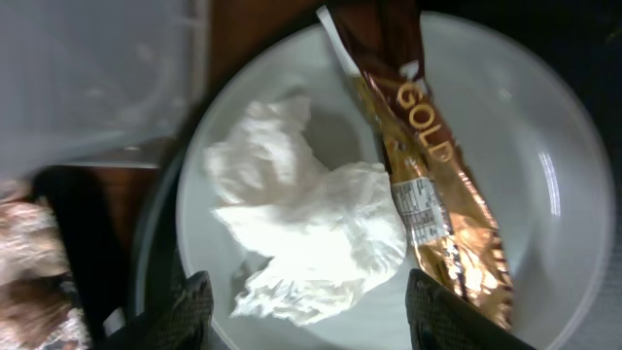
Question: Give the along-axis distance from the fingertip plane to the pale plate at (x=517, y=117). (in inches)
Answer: 2.5 in

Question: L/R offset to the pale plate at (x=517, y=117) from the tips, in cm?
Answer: 9.0 cm to the right

